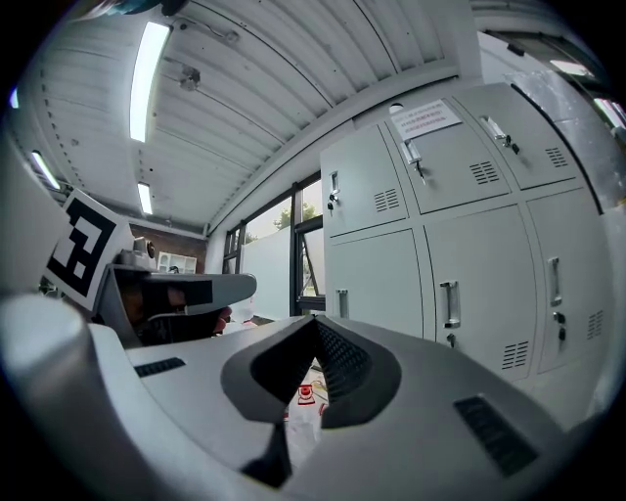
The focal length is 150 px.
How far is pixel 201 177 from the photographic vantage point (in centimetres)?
200.8

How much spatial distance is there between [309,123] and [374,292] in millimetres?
1820

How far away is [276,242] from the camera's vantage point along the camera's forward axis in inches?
82.91

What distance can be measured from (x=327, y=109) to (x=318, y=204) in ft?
3.481

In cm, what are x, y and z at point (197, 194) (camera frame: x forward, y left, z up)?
(240.0, 235.3, 101.0)

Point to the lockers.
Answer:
[469,255]

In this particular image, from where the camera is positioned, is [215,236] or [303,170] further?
[215,236]

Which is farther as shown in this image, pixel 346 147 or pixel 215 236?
pixel 215 236

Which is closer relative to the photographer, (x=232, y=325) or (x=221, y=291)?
(x=221, y=291)

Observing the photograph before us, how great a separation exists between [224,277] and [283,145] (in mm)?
2047

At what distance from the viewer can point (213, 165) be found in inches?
71.71

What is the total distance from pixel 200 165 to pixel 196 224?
2.663 metres

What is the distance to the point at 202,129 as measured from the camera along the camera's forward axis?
122.5cm

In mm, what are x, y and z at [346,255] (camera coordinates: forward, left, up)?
(464, -100, -35)

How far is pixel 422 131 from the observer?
1.144ft

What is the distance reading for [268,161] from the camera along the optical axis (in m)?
1.836

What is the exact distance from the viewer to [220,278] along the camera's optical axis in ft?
0.364

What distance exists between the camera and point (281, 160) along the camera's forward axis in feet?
5.554
